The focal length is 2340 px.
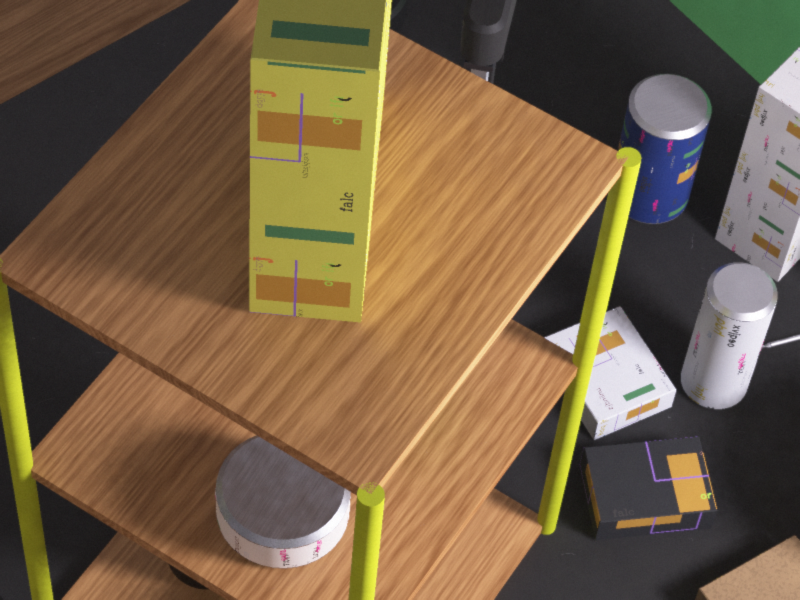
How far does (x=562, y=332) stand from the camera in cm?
184.2

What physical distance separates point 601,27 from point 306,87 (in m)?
0.944

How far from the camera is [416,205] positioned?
136.5 cm

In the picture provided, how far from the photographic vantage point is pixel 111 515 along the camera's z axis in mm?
1494

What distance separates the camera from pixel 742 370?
179.4 centimetres

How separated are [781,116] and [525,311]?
26.3 cm

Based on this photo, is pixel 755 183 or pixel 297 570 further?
pixel 755 183

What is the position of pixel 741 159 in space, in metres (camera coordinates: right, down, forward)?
(0.268, -0.110, 1.840)

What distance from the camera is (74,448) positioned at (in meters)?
1.520

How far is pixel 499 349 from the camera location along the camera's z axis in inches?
62.25

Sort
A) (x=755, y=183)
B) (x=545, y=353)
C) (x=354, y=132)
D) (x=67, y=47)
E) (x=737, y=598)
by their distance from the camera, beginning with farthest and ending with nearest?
(x=67, y=47) > (x=755, y=183) > (x=737, y=598) > (x=545, y=353) > (x=354, y=132)

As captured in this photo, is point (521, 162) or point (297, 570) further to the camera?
point (297, 570)

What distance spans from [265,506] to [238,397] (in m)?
0.194

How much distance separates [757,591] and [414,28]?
0.607 m

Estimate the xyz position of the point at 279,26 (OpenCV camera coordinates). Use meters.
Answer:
(-0.059, -0.134, 1.145)

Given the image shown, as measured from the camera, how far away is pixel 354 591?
52.73 inches

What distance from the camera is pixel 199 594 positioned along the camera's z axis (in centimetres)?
171.6
